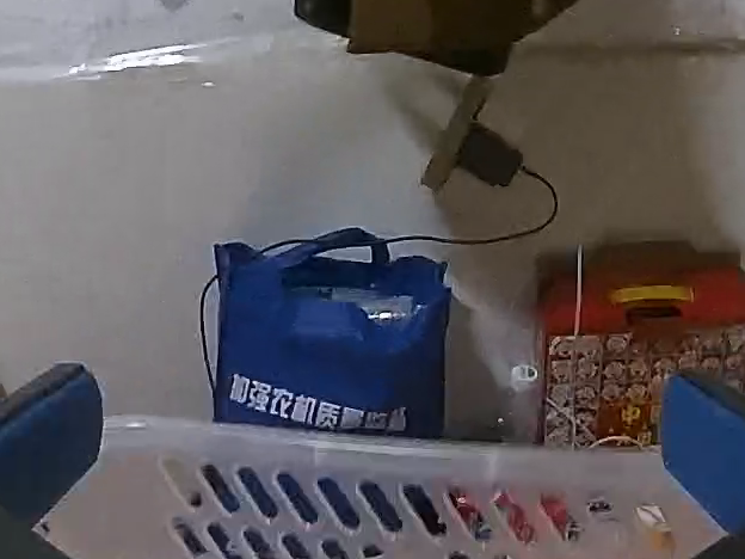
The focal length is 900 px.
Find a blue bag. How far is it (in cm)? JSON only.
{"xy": [331, 344], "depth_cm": 89.2}
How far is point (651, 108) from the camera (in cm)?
100.1
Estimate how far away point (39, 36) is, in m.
0.993
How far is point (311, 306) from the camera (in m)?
0.905
